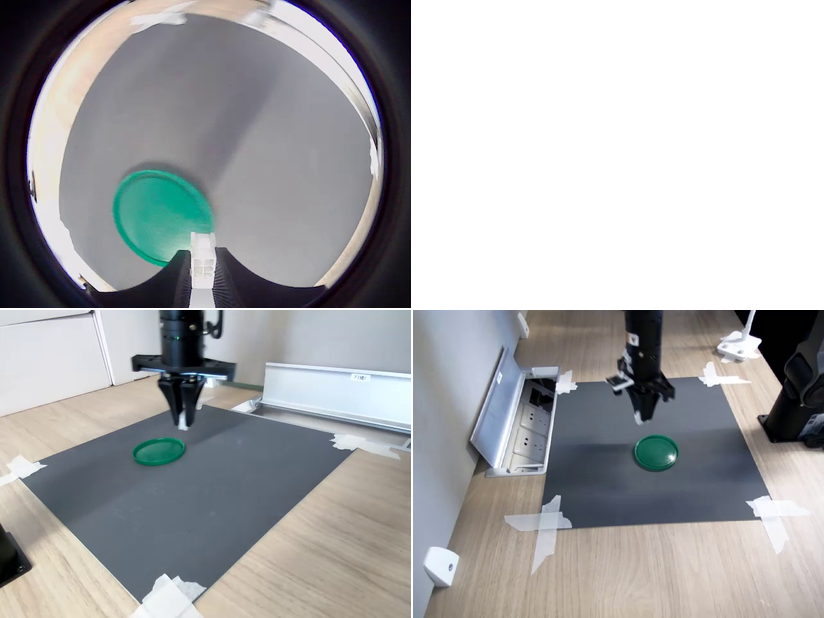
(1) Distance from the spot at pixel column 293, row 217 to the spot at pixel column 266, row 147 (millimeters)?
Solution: 62
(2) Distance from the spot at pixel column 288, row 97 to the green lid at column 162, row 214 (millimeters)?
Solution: 136
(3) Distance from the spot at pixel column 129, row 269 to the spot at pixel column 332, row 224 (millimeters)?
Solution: 220
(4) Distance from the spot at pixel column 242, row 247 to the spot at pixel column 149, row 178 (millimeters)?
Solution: 91
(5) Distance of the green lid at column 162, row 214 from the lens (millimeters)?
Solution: 130
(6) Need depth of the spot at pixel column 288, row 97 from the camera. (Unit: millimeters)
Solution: 126
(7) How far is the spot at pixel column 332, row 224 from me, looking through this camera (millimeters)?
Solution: 119
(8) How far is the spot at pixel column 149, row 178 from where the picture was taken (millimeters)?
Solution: 131
